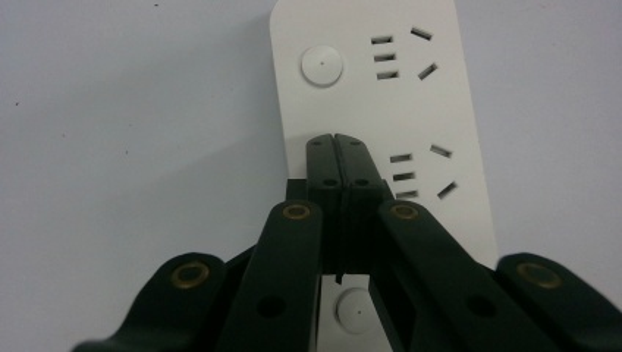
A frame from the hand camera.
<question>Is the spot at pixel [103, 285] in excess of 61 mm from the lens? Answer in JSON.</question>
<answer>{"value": true}</answer>
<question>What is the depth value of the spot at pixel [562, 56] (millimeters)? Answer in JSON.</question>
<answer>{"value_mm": 147}</answer>
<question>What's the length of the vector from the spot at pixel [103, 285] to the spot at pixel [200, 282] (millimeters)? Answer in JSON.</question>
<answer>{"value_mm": 99}</answer>
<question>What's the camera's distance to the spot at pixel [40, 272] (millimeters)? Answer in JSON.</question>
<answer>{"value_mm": 131}</answer>
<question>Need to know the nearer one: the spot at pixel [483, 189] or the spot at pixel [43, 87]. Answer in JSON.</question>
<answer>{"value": "spot at pixel [483, 189]"}</answer>
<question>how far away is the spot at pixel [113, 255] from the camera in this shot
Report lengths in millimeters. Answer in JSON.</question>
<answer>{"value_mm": 133}</answer>
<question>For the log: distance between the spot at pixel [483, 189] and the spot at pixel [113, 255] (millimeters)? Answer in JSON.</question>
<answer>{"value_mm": 148}</answer>
